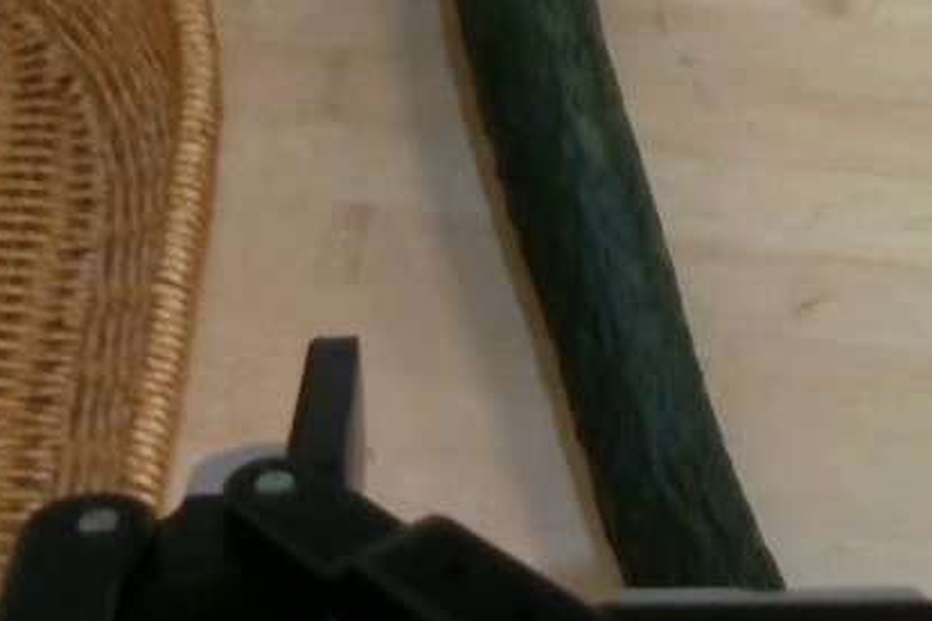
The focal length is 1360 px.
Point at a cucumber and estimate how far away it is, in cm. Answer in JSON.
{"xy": [671, 502], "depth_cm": 32.5}
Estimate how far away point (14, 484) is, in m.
0.361
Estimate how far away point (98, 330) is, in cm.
37.0
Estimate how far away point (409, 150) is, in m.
0.393
